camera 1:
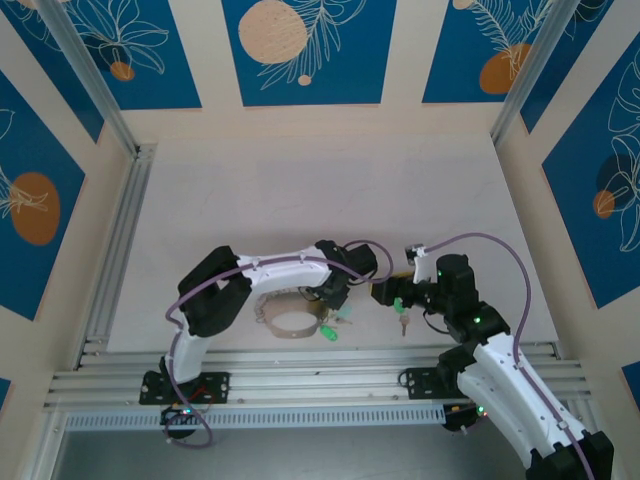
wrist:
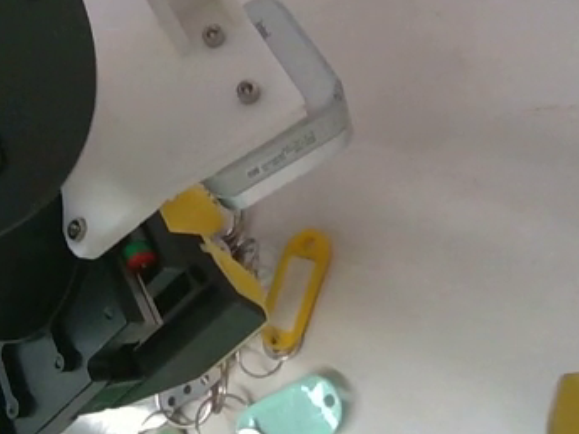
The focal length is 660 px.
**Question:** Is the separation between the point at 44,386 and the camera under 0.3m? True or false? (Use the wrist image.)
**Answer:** true

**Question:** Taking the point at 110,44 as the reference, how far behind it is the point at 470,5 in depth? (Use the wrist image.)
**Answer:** about 0.103m

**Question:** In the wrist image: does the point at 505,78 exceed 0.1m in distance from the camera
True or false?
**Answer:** true

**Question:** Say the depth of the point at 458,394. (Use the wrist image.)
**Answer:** about 0.215m

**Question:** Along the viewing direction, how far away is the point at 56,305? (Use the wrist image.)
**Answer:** about 0.173m

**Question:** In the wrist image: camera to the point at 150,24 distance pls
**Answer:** about 0.154m

